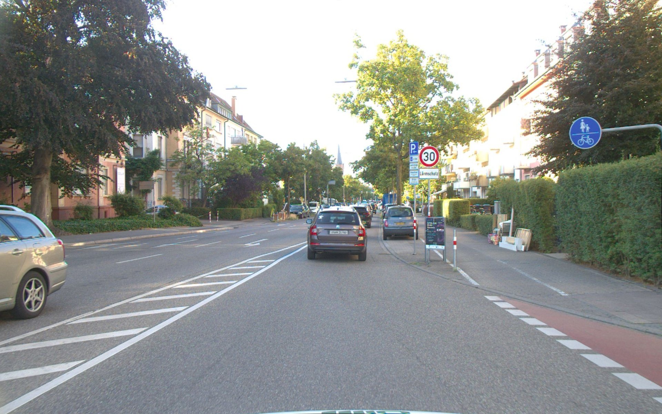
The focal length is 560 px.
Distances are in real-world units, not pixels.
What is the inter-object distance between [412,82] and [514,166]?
81.1 ft

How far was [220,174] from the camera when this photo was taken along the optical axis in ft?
171

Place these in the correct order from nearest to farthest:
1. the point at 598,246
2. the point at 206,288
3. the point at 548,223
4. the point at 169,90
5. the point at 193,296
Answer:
the point at 193,296 < the point at 206,288 < the point at 598,246 < the point at 548,223 < the point at 169,90

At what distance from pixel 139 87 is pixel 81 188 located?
6773mm

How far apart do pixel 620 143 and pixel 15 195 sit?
3051cm

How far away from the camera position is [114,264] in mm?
15467

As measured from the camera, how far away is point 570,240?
15.5 metres

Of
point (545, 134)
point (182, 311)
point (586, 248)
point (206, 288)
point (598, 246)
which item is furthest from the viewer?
point (545, 134)

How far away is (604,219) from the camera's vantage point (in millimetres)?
12871

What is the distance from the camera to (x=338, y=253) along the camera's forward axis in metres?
15.3

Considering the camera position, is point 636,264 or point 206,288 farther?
point 636,264

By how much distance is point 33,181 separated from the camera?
96.5 feet

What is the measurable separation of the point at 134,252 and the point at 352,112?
17.7m

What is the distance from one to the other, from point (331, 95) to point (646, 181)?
81.6 ft

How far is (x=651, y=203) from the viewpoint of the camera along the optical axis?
1056cm

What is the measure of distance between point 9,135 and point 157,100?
724cm

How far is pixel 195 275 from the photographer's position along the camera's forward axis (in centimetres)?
1220

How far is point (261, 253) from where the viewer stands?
58.9 feet

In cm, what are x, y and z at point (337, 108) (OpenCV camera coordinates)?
(4, -547, 3367)

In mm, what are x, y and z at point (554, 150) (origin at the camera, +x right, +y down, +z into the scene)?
(8727, -2034, 22269)

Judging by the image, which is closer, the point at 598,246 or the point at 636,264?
the point at 636,264

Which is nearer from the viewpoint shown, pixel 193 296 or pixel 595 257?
pixel 193 296

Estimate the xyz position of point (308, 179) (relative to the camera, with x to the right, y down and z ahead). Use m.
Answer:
(-3.88, -3.07, 76.20)
